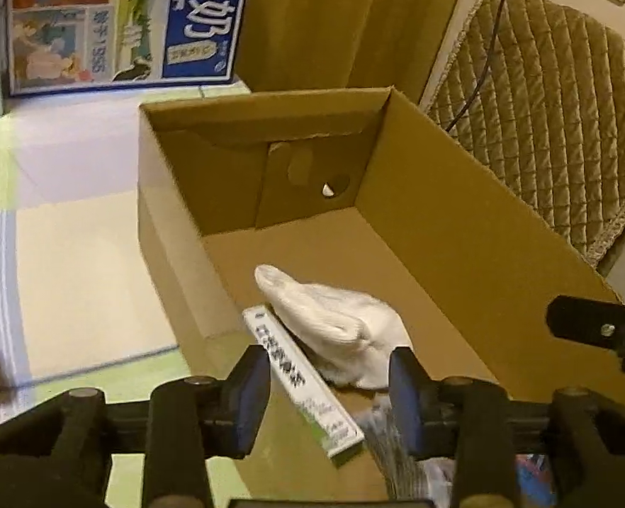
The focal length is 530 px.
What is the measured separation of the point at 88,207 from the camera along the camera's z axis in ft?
1.41

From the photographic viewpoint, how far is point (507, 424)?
0.08 m

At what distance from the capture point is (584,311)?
7.99 inches

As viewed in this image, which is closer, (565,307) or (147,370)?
(565,307)

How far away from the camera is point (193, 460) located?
2.95 inches

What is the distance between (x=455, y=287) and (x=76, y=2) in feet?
1.56

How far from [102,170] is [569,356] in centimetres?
42.5

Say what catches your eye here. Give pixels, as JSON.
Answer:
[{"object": "slim white-and-green carton", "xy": [304, 390]}]

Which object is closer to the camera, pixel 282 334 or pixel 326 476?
pixel 326 476

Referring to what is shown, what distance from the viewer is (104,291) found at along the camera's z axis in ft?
1.23

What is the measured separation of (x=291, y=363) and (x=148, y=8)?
42.6cm

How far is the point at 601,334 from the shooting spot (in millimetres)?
190

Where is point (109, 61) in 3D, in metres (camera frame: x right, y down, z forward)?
(-0.234, -0.216, 0.546)

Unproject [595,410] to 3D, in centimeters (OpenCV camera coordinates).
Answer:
(5.1, 2.9, 8.4)

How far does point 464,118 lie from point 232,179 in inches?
22.50

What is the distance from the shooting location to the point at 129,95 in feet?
1.88

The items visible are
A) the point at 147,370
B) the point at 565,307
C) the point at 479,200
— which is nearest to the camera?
the point at 565,307

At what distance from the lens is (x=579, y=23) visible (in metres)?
0.65
